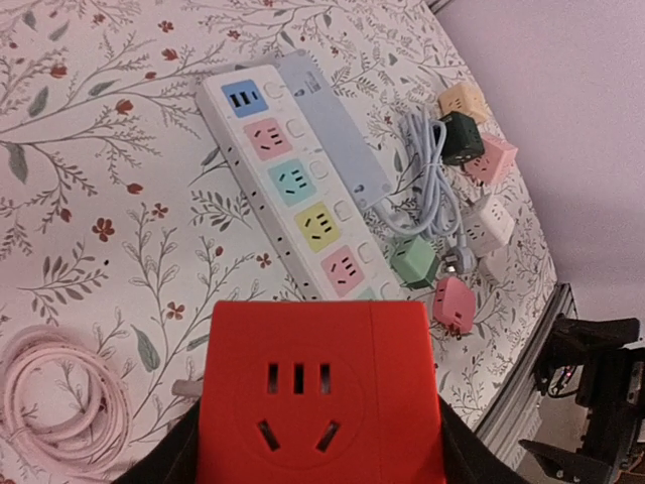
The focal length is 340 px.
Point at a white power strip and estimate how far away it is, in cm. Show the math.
Pixel: (303, 206)
Opposite edges: (256, 215), (335, 171)
Apparent span = √((335 - 256)² + (215 - 171)²) = 90 px
Actual span ≈ 8.0 cm
Depth = focal length · actual span / apparent span = 340 · 8.0 / 90 = 30.2 cm
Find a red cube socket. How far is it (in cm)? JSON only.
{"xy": [320, 395], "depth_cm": 7.5}
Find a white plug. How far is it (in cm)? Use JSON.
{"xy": [489, 224], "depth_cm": 39.0}
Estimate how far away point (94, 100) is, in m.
0.225
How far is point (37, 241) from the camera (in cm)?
18.4
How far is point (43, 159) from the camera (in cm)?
19.5
